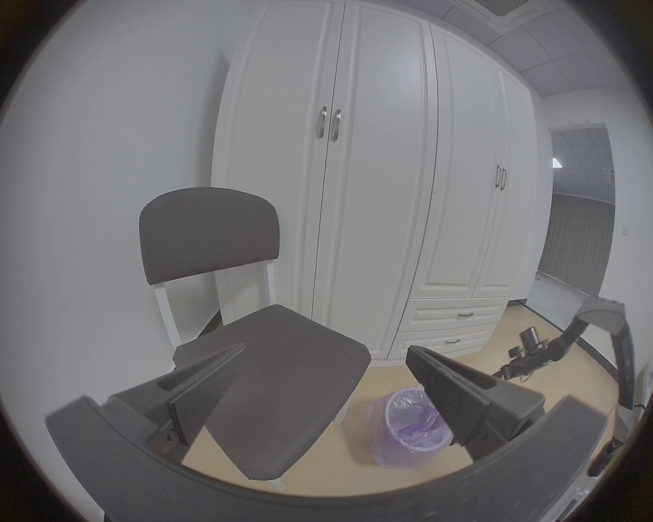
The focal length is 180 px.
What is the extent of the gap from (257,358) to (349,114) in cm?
75.9

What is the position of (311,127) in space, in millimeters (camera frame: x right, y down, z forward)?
(-47, -435, 487)

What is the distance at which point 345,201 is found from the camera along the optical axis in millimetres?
571

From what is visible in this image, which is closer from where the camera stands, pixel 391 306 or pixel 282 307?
pixel 282 307

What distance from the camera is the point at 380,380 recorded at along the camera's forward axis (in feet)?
2.516

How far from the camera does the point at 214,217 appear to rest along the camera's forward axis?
378 mm

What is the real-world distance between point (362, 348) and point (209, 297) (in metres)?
0.898

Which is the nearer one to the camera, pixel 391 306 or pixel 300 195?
pixel 300 195

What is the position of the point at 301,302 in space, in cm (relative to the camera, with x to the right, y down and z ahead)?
(-9.3, 15.8, 68.2)

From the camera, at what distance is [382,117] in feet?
1.578

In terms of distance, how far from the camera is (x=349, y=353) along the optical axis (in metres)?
0.406

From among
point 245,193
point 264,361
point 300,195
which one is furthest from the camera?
point 300,195

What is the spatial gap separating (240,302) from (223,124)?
26.57 inches

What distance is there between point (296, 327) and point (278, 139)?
1.936ft

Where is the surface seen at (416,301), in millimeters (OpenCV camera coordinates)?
(399, 173, 712)

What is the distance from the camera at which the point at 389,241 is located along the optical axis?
0.623 m

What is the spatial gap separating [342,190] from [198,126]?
768 mm

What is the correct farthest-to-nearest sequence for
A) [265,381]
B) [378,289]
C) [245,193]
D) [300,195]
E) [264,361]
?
1. [378,289]
2. [300,195]
3. [245,193]
4. [264,361]
5. [265,381]

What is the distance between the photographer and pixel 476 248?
0.651 m

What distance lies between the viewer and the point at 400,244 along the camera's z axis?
0.627 meters

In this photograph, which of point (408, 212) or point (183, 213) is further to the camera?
point (408, 212)

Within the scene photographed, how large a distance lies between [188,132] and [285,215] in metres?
0.623

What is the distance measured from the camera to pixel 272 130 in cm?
48.3
